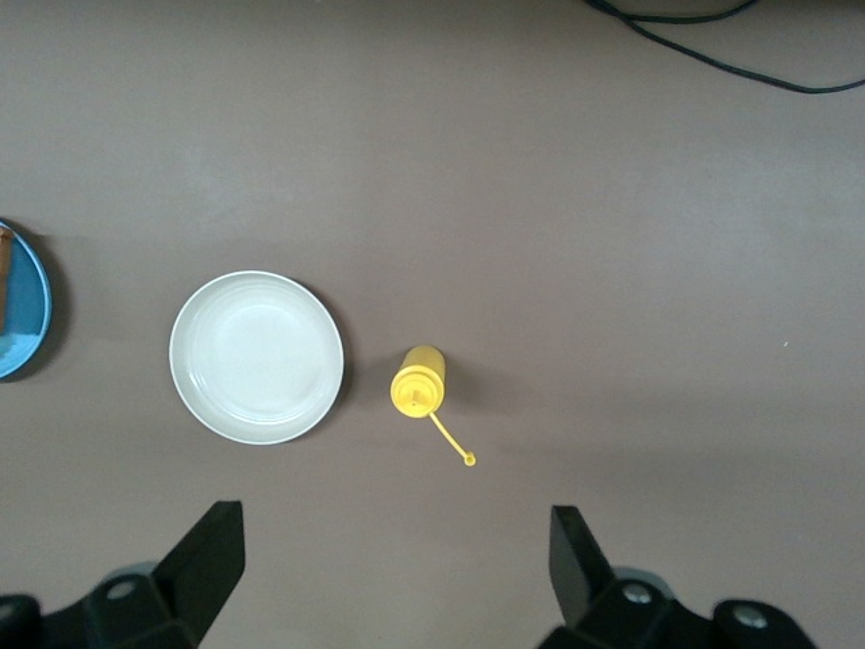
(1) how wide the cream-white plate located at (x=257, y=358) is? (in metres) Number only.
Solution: 0.198
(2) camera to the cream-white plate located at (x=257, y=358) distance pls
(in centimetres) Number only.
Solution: 60.4
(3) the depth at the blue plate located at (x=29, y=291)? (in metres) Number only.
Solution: 0.603
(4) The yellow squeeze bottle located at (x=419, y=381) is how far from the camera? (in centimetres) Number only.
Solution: 44.9
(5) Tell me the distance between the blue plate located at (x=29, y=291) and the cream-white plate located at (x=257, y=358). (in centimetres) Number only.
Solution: 27.9
